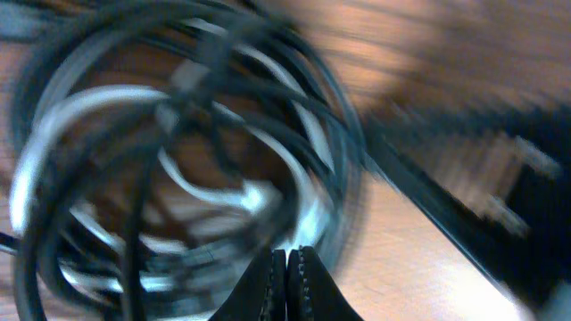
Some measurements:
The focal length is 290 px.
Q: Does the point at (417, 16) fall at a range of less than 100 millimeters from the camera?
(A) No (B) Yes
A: A
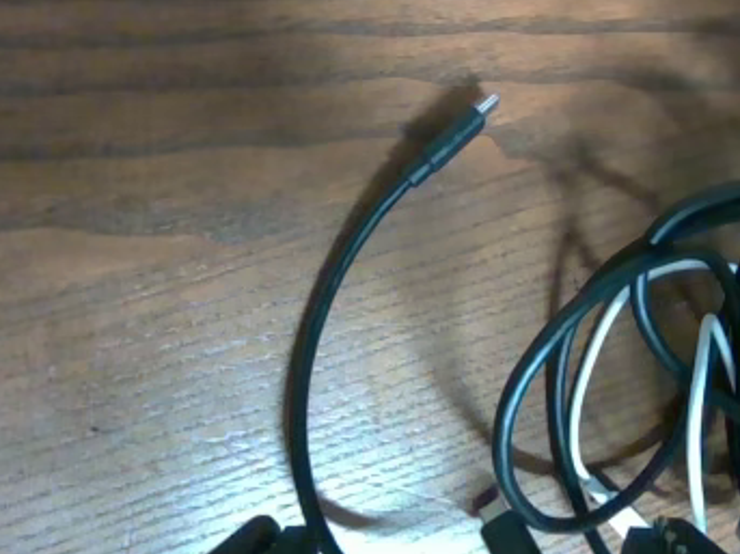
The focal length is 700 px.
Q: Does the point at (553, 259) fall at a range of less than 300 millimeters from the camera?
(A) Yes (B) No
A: A
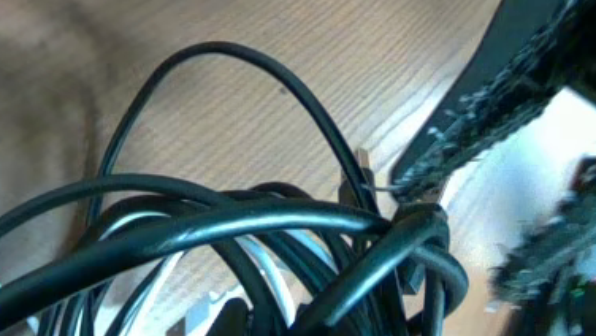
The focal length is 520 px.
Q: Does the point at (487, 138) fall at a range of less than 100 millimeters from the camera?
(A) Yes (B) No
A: B
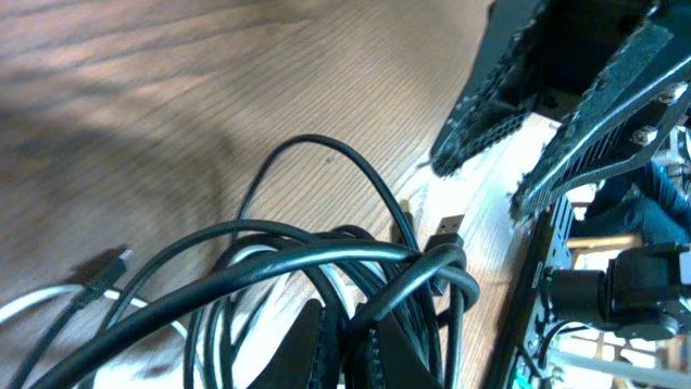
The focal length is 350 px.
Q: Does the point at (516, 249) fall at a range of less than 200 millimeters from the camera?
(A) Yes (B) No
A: B
